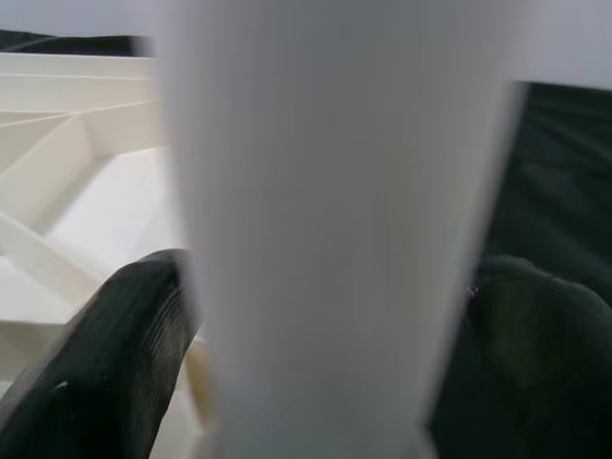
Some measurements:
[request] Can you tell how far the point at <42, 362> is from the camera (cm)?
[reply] roughly 6.2 centimetres
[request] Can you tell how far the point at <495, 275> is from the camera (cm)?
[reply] roughly 8.2 centimetres
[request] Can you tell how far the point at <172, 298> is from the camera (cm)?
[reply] roughly 7.3 centimetres
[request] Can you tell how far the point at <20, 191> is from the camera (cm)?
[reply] roughly 22.6 centimetres
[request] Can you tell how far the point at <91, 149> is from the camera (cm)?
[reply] roughly 26.5 centimetres
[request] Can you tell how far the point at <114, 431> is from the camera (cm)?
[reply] roughly 5.9 centimetres
